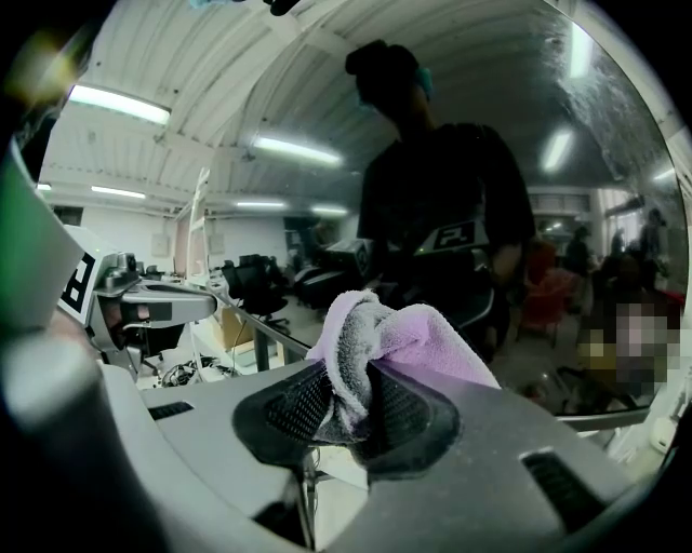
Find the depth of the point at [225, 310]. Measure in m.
0.864 m.
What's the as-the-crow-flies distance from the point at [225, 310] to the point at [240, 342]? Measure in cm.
Looks like 25.0 cm.
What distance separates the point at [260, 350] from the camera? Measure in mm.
Maybe 585 mm.
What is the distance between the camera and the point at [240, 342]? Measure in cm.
Approximately 93.8 cm.
